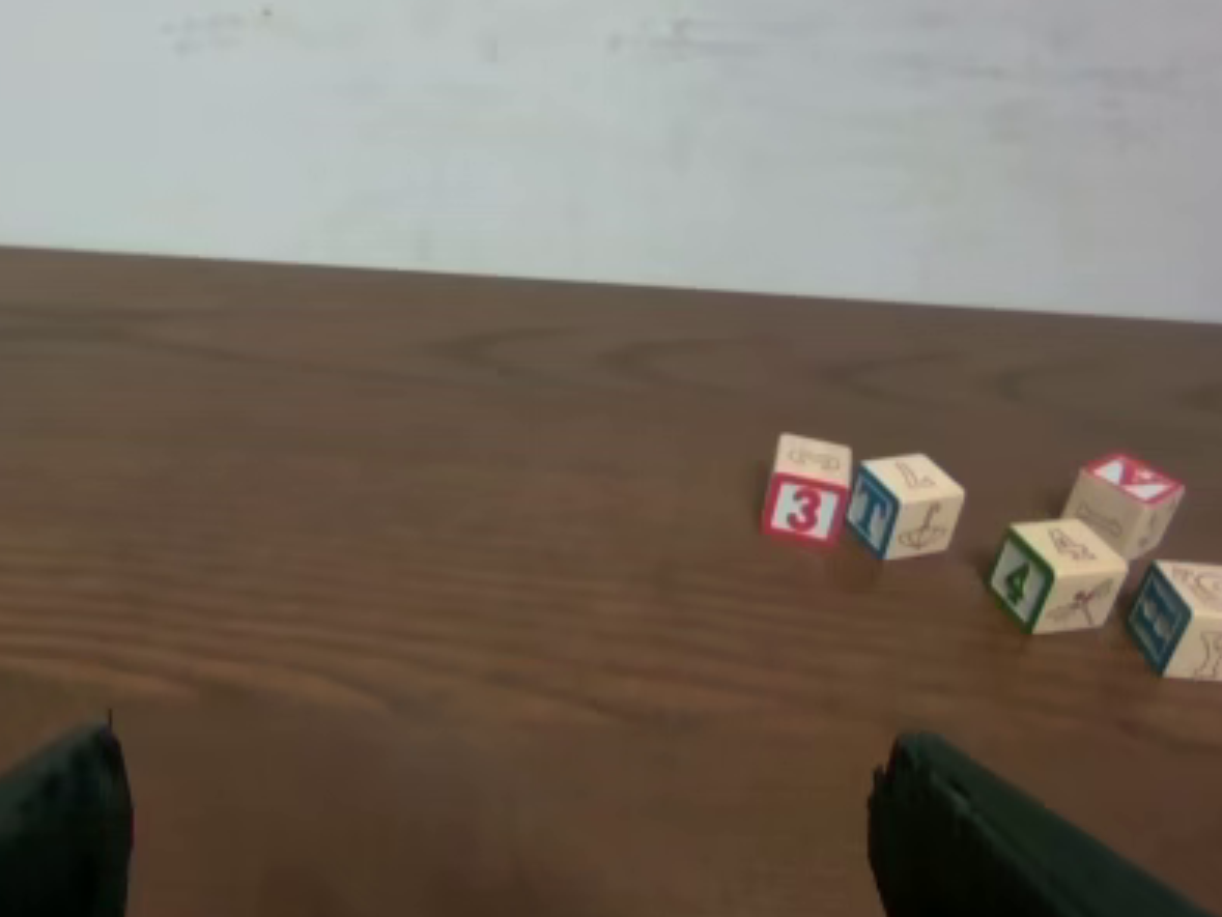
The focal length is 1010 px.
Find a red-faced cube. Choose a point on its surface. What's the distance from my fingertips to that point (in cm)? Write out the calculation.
Where the fingertips would meet: pixel (495, 781), depth ~ 9.5 cm
Red-faced cube: pixel (1130, 502), depth ~ 39.7 cm
Forward = object depth - fingertip depth = 39.7 - 9.5 = 30.2 cm
Right of the fingertips ~ 24.8 cm
Down from the fingertips ~ -0.3 cm
Total distance = sqrt(forward**2 + right**2 + down**2) = sqrt(30.2**2 + 24.8**2 + (-0.3)**2) = 39.1 cm
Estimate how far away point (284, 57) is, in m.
0.57
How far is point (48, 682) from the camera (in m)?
0.32
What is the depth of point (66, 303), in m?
0.57
